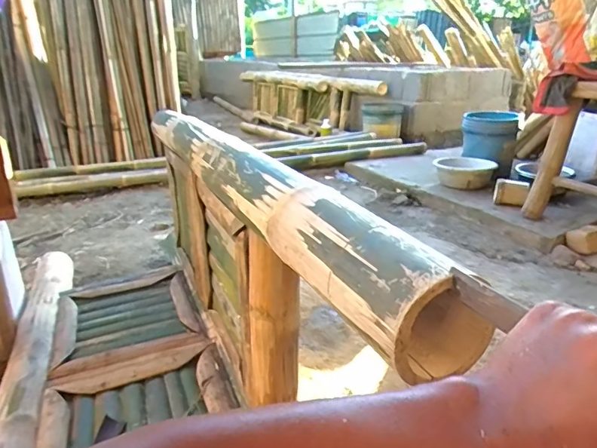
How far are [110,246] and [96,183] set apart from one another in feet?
3.266

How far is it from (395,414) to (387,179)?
2.429m

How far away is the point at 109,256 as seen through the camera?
5.713 feet

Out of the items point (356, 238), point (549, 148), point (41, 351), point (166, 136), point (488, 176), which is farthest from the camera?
point (488, 176)

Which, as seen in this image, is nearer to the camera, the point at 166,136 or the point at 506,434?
the point at 506,434

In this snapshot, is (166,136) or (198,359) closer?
(198,359)

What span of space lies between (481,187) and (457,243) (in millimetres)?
477

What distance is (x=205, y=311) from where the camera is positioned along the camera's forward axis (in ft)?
3.623

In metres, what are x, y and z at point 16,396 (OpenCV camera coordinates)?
(-0.521, 0.319, 0.852)

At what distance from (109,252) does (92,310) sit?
24.52 inches

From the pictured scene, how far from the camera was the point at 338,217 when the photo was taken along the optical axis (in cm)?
45.7

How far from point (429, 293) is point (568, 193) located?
1965 mm

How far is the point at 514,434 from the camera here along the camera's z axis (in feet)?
0.747

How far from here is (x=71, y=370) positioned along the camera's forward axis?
93.8cm

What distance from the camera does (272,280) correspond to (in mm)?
644

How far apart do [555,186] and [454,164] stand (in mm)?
547

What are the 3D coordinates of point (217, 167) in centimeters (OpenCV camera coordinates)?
(-13.3, -9.3, 75.3)

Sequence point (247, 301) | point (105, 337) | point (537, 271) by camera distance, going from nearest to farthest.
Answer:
point (247, 301), point (105, 337), point (537, 271)

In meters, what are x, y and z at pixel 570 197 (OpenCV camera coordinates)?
(1.168, -0.111, 1.972)

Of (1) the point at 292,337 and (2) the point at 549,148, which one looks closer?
(1) the point at 292,337

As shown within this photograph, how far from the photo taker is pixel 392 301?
343mm

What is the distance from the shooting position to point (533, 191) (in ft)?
6.523

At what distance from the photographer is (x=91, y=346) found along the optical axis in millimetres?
1048
